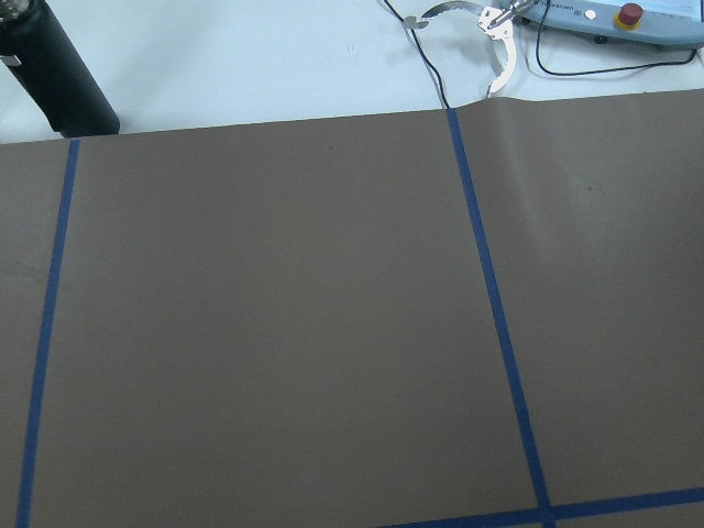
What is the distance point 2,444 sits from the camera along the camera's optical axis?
1.344ft

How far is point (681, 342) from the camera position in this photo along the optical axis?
446mm

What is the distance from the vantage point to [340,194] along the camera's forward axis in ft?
1.664

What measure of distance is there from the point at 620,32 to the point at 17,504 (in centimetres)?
86.4

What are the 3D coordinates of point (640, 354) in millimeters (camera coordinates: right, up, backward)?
(249, -76, -442)

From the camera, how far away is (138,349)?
0.442 m

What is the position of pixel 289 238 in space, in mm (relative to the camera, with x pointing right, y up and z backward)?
(-60, 27, -487)

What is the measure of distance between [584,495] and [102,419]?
15.29 inches

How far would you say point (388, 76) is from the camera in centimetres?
69.6

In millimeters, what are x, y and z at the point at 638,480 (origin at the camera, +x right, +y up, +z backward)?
(225, -168, -400)

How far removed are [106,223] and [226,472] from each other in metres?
0.262

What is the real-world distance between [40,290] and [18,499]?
0.576 ft

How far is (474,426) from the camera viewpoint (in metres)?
0.417

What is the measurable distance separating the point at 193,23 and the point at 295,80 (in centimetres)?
18.6

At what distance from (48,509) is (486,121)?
0.531 metres

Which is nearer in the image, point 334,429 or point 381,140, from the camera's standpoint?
point 334,429

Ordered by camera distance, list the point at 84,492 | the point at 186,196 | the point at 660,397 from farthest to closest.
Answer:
1. the point at 186,196
2. the point at 660,397
3. the point at 84,492

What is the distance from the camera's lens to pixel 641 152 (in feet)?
1.734

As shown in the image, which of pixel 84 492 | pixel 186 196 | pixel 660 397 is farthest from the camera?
pixel 186 196

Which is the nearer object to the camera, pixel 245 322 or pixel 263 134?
pixel 245 322

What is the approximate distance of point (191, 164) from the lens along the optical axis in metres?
0.521

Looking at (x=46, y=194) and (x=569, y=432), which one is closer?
(x=569, y=432)

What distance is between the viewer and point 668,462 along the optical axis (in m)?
0.406
